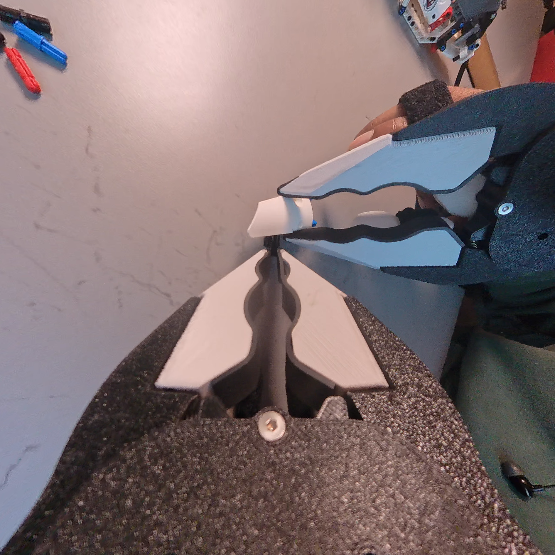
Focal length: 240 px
Distance of the surface at (543,144) from the lens? Round it. -> Approximately 10 centimetres
Distance of the small black pin at (270,242) from the lens? Round it. -> Approximately 16 centimetres
Given the surface at (60,388) and the surface at (530,11), return the one closer to the camera. -> The surface at (60,388)
For this image, determine the depth of the surface at (27,206). Round it. -> Approximately 10 centimetres
Say whether the surface at (526,170) is located less than 5 centimetres from the camera that shot this. (Y/N) -> N
Is the surface at (17,354) less than 4 centimetres from the camera? (Y/N) -> N
